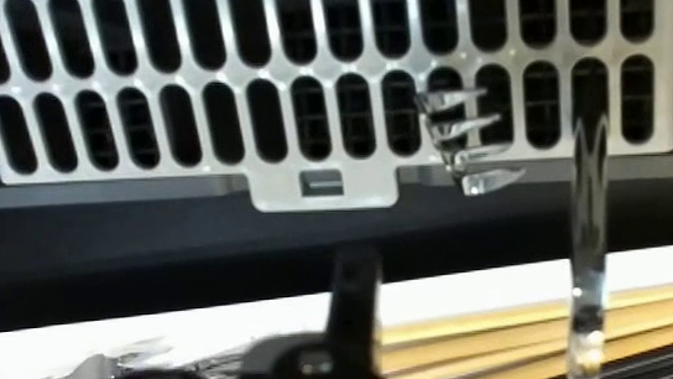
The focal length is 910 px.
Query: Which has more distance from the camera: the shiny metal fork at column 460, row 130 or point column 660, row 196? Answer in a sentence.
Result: Of point column 660, row 196 and the shiny metal fork at column 460, row 130, the more remote from the camera is point column 660, row 196.
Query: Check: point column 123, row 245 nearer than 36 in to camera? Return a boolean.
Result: true
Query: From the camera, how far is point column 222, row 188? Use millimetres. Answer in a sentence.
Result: From where the picture was taken, point column 222, row 188 is about 259 mm away.
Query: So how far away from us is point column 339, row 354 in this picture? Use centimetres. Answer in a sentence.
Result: The distance from the camera to point column 339, row 354 is 12.2 cm.
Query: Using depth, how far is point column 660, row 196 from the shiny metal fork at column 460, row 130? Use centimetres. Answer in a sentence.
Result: The distance from point column 660, row 196 to the shiny metal fork at column 460, row 130 is 15.6 cm.
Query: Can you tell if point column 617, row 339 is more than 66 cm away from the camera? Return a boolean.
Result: false
